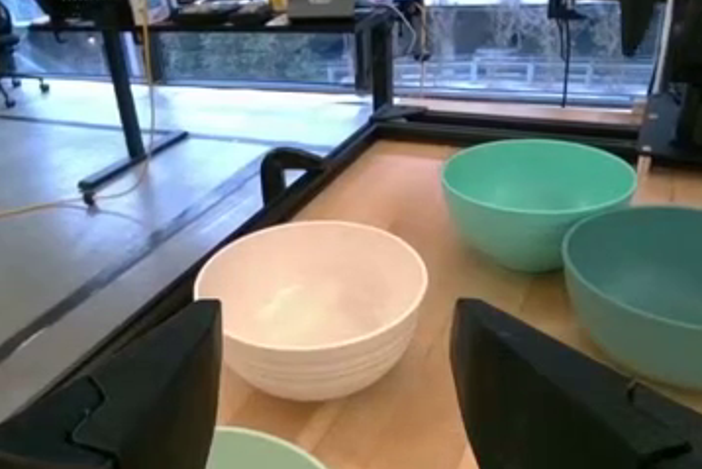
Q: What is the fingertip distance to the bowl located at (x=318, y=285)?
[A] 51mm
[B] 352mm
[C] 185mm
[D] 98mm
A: [B]
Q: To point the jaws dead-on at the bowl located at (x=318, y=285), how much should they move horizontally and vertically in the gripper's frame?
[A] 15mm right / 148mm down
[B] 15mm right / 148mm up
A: [A]
